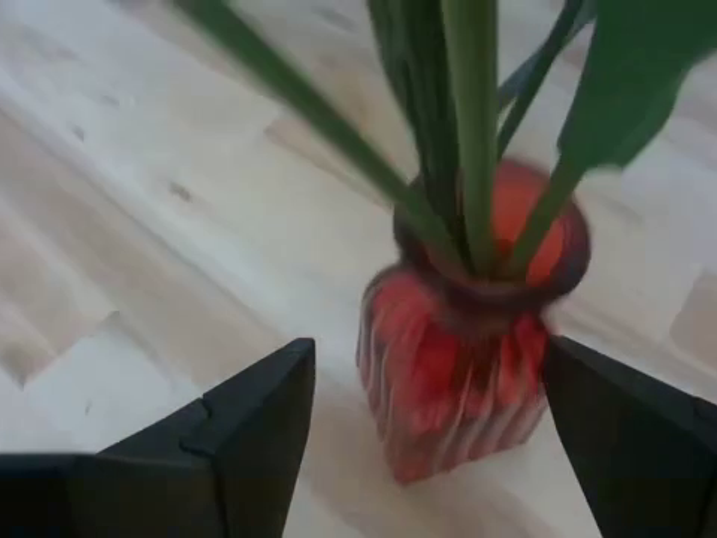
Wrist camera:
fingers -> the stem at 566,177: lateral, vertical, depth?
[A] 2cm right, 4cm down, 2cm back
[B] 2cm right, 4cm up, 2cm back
[B]

